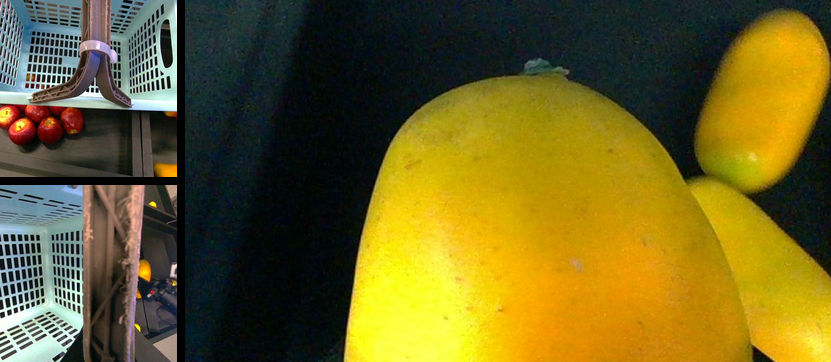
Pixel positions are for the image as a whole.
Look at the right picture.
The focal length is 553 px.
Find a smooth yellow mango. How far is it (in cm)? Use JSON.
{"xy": [548, 318], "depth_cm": 6.4}
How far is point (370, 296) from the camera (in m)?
0.072
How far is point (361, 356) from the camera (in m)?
0.072
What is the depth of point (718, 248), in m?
0.080
